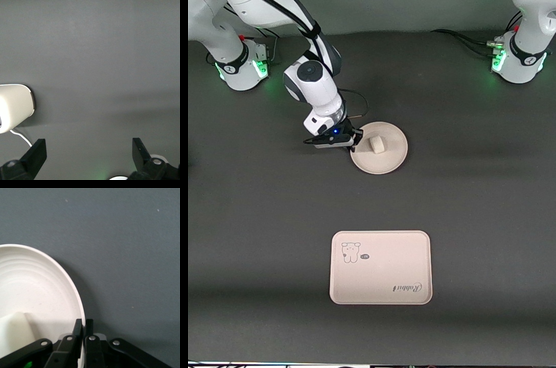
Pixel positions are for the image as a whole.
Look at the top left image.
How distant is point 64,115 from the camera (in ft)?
1.982

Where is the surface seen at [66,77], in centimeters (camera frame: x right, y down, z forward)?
(-8.7, -4.6, 56.6)

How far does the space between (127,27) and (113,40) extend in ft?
0.210

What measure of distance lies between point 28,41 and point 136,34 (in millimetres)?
386

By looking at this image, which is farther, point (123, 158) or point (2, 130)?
point (123, 158)

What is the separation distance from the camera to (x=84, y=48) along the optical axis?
1.746ft

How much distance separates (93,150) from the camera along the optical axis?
626 mm

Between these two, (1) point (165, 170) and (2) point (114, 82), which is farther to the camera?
(2) point (114, 82)

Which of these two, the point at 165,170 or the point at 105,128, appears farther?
the point at 105,128

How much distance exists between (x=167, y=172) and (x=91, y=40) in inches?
19.19

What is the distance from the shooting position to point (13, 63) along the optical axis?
0.577 meters

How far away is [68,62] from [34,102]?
216 mm

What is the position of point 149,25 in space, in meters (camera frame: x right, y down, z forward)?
(0.201, -0.218, 0.488)

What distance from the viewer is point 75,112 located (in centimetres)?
59.5

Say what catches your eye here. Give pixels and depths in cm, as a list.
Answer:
- white toaster (2,110): 45.0 cm

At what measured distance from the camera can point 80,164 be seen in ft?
2.136

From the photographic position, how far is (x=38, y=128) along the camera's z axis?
24.90 inches

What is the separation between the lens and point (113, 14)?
49.4cm
